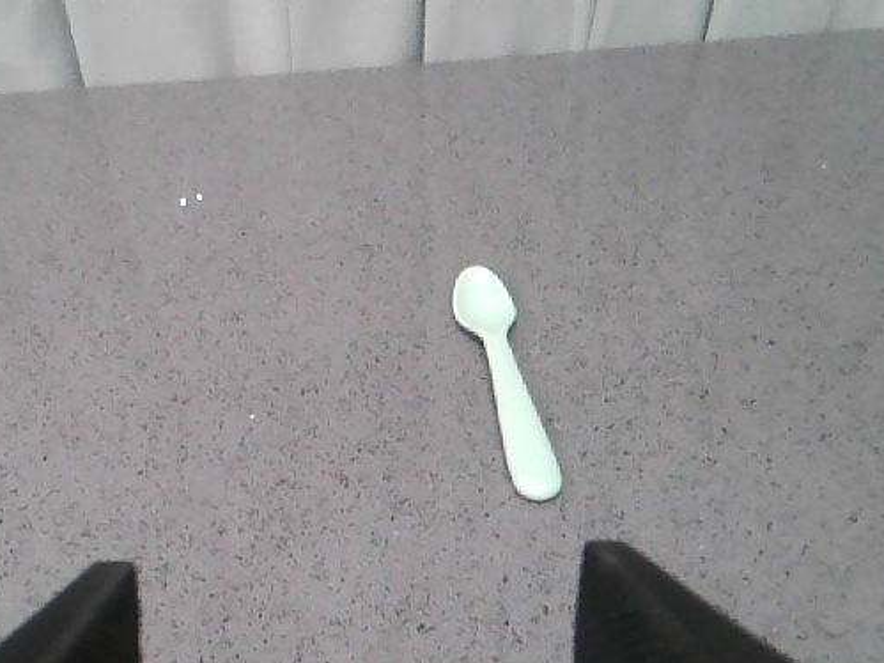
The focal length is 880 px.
The approach-axis offset between the TCP and the spoon is 355 mm.
